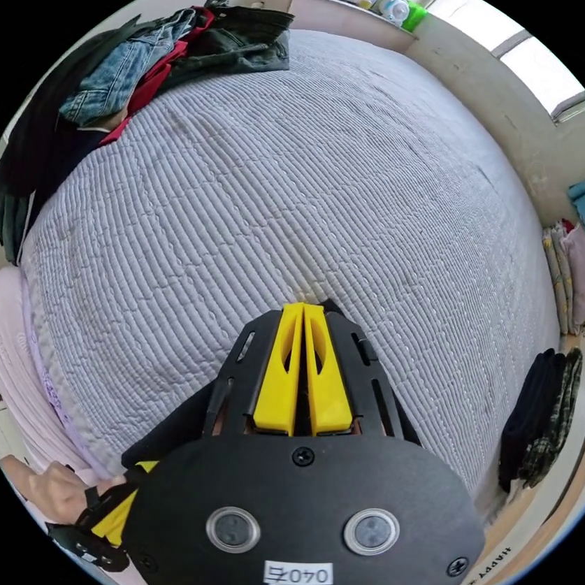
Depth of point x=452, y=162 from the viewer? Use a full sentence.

As far as I can tell, point x=452, y=162 is 335mm from the camera.

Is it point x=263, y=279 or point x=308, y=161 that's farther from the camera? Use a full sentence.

Of point x=263, y=279 and point x=308, y=161, the camera is farther from point x=308, y=161.

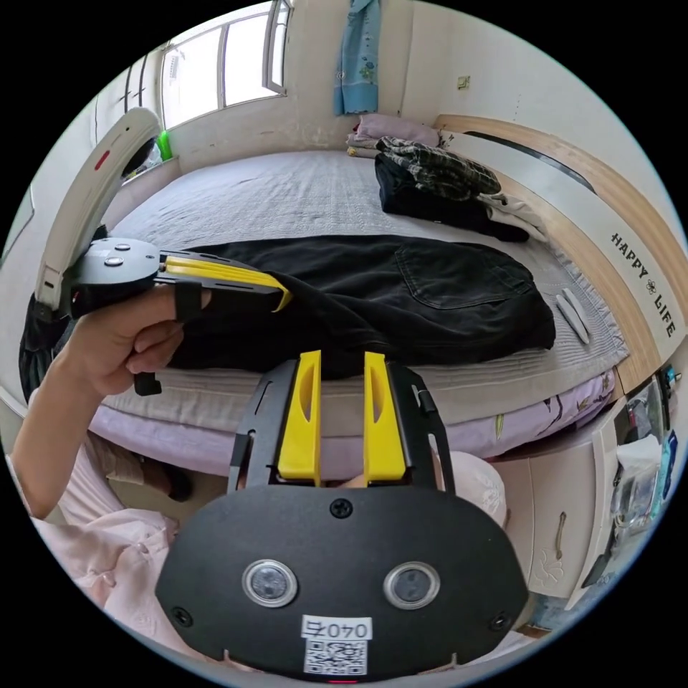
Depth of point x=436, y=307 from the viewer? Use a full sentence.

As far as I can tell, point x=436, y=307 is 247mm from the camera.

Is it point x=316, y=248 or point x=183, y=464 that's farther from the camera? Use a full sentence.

Of point x=316, y=248 and point x=183, y=464, the camera is farther from point x=316, y=248.

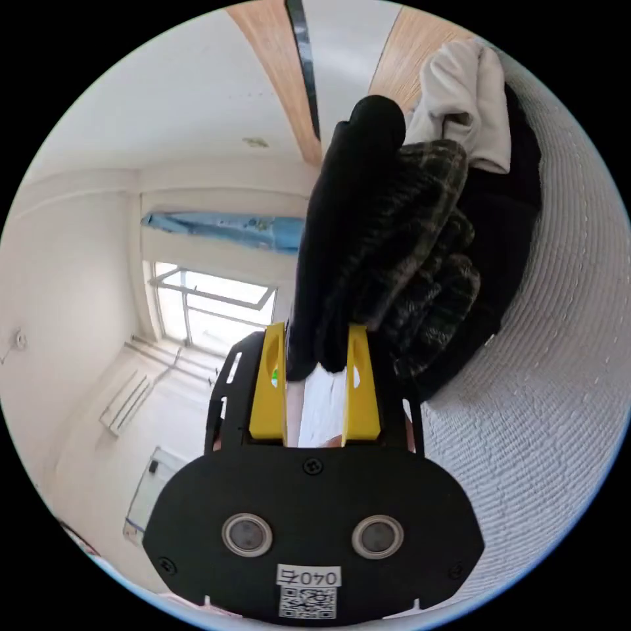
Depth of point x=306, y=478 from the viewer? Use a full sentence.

As far as I can tell, point x=306, y=478 is 41mm from the camera.

